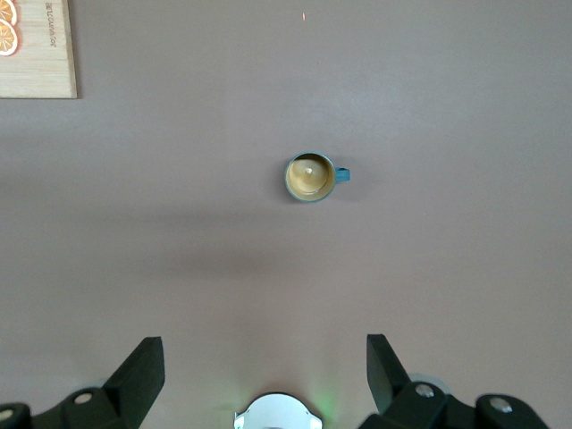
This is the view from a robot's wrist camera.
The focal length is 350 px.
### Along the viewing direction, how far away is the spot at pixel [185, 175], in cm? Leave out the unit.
64.9

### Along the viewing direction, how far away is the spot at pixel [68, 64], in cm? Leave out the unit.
60.8

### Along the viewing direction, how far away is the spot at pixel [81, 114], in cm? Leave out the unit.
63.5

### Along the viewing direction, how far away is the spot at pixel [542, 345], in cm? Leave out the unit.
67.8

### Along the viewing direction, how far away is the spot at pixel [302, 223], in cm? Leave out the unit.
65.6

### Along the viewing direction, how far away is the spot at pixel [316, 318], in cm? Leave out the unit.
69.2

